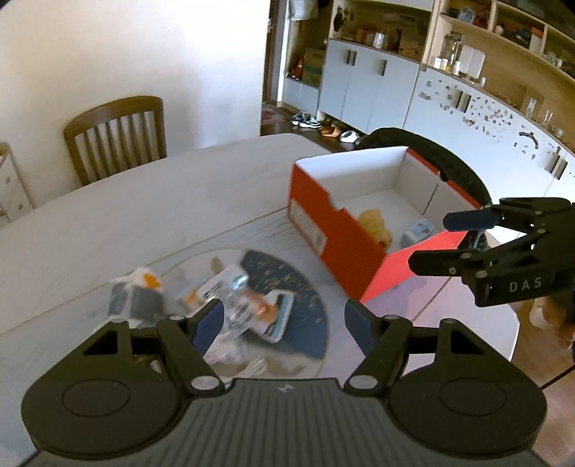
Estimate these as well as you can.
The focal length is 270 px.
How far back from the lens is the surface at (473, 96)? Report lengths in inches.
Approx. 51.1 in
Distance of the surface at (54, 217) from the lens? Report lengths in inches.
Approx. 16.1 in
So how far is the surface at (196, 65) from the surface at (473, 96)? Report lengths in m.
Approx. 1.722 m
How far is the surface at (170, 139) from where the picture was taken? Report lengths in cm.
Approx. 115.3 cm
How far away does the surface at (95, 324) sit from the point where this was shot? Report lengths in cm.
Approx. 28.7 cm
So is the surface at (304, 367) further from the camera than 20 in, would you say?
No
